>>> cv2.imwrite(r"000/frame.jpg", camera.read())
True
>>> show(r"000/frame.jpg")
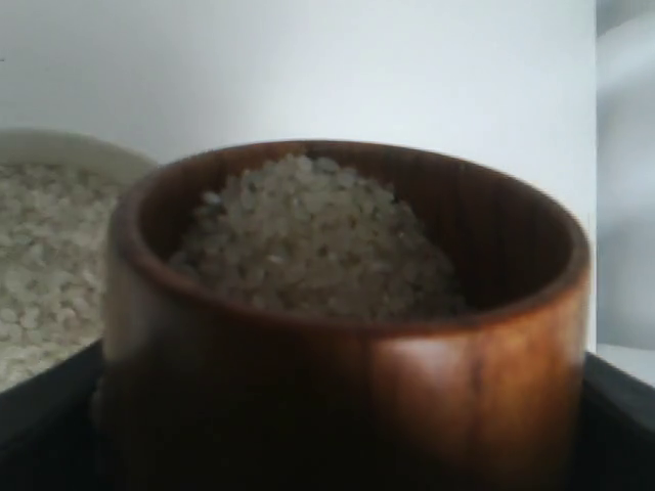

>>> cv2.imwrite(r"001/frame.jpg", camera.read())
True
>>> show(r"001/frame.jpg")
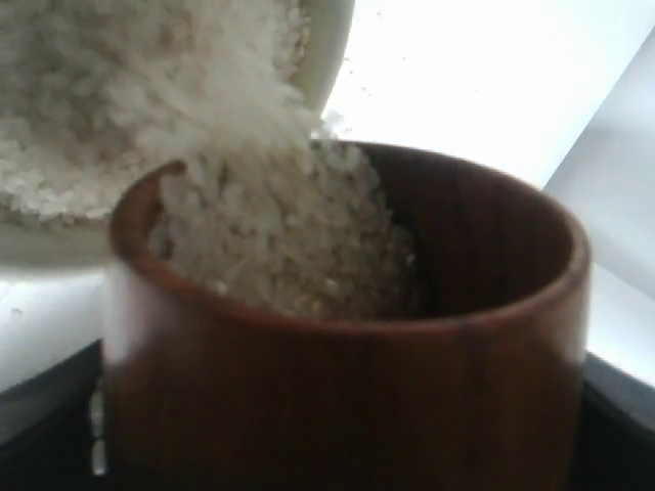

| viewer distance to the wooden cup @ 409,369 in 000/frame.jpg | 5.6 cm |
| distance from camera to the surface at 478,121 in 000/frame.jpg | 39.6 cm |
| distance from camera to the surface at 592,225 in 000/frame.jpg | 50.1 cm |
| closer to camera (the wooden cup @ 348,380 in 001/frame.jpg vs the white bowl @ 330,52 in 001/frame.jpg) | the wooden cup |
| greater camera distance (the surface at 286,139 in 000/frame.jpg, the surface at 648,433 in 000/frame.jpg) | the surface at 286,139 in 000/frame.jpg |
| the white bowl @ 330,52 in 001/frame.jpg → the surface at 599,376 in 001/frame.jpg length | 10.6 cm |
